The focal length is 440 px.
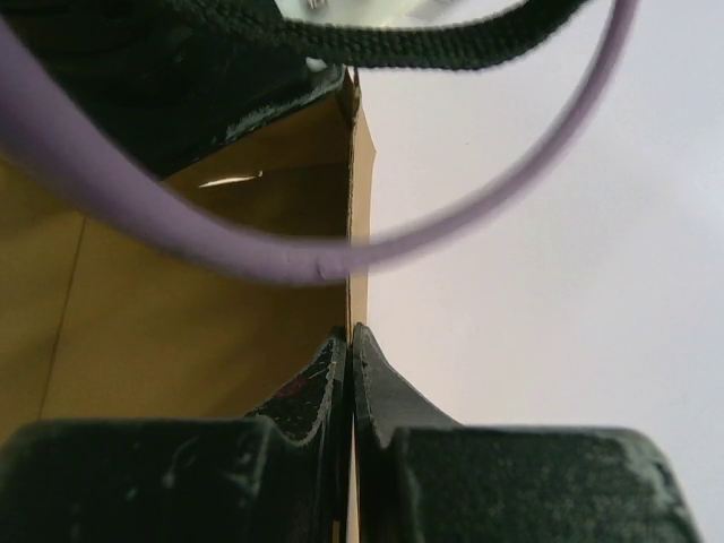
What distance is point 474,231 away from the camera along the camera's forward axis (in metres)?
0.531

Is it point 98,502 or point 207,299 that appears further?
point 207,299

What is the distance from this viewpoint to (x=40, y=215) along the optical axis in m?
0.242

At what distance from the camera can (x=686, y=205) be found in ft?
1.474

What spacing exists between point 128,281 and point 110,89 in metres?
0.164

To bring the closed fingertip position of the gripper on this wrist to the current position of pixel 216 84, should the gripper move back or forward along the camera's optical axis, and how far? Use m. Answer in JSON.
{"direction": "back", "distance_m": 0.021}

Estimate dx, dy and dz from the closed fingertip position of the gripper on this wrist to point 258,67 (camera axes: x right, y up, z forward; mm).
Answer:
(-27, 81, -20)

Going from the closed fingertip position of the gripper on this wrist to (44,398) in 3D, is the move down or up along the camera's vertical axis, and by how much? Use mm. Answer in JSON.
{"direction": "down", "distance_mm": 48}

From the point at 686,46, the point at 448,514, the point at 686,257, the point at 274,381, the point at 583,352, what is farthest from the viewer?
the point at 583,352

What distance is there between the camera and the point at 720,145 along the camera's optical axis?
1.385 feet

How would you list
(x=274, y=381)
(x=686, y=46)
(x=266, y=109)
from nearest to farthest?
(x=266, y=109), (x=274, y=381), (x=686, y=46)

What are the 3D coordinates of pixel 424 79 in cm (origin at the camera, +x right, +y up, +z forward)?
(7.0, 21.7, 49.0)

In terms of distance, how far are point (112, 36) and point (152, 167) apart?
5.3 centimetres

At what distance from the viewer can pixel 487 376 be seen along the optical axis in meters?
0.598

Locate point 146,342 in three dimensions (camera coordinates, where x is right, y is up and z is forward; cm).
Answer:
(-11.9, -3.7, 24.4)

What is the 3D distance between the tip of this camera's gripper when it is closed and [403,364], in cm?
50.4

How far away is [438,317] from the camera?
59.0cm

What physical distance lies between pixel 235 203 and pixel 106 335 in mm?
105

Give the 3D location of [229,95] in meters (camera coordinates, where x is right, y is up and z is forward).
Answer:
(-0.039, 0.053, 0.130)

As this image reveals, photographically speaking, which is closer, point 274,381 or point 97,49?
point 97,49

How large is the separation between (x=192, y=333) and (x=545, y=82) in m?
0.420

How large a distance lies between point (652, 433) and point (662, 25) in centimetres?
46.0

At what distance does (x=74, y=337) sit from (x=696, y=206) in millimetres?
551

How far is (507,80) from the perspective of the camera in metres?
0.463

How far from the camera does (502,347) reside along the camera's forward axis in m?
0.575

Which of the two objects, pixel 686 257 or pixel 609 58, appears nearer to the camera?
pixel 609 58

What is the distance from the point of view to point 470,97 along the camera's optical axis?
481mm
